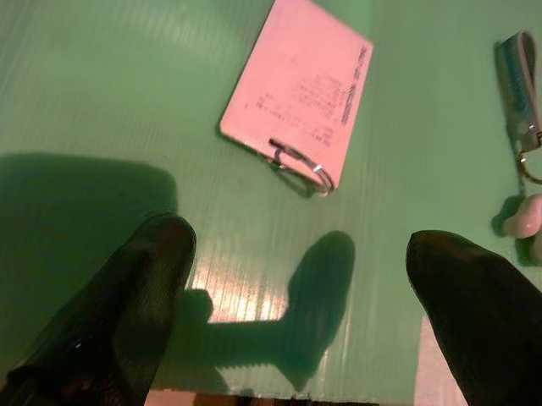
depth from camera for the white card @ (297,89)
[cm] Close to 13.4 cm.
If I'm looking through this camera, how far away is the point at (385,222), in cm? About 14.6 cm from the camera.
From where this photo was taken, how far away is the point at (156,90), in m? Close to 0.116 m.
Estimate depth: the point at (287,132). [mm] Approximately 129 mm.
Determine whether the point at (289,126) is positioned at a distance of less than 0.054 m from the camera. No
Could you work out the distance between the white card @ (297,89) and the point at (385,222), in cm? I get 6.5 cm.
